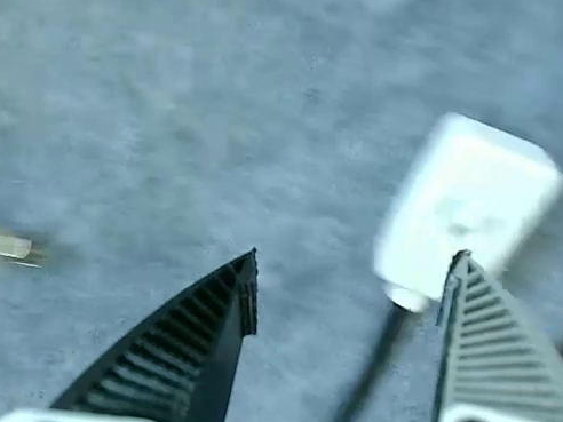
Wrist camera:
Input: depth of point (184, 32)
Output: 15.2cm
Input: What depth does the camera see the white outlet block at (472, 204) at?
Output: 13.5cm
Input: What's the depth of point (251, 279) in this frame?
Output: 12.4cm
